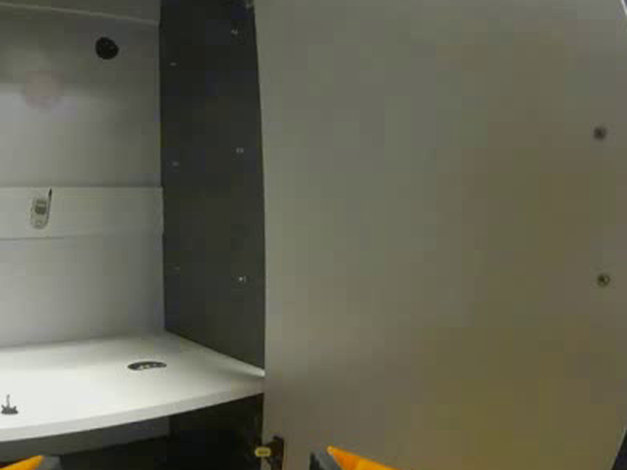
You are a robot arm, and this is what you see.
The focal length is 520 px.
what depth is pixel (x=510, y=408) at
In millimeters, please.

334 mm

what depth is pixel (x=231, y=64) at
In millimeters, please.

575 mm

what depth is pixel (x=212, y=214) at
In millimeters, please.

629 mm

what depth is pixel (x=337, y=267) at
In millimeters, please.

462 mm

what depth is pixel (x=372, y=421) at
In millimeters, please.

431 mm

